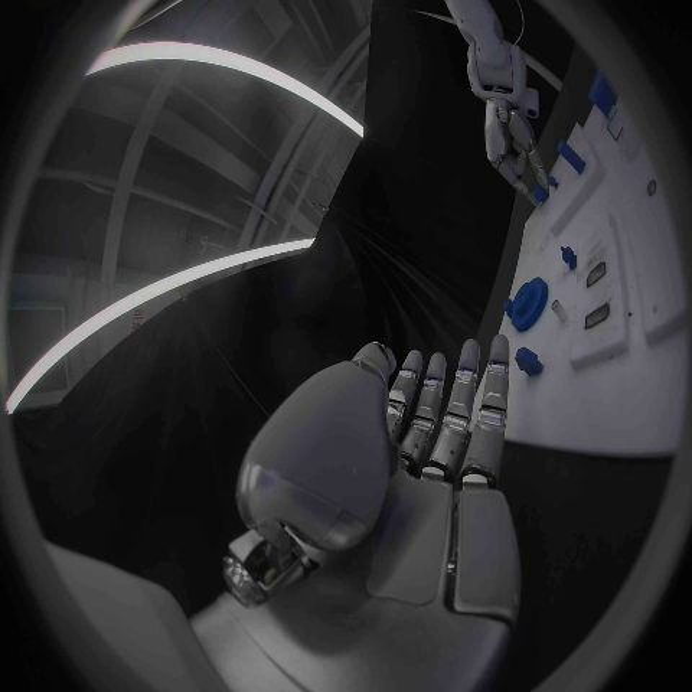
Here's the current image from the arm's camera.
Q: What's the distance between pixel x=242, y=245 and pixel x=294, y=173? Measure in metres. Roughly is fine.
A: Somewhere around 1.03m.
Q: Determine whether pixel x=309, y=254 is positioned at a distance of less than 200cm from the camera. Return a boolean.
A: true
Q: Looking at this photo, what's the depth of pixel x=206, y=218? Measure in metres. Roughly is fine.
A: 1.62m or so.
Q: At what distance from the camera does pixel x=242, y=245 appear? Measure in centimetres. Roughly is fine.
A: The depth is 222cm.
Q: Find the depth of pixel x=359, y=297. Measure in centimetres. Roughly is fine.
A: That's 125cm.
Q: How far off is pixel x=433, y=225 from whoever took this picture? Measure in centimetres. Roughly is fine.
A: Approximately 117cm.
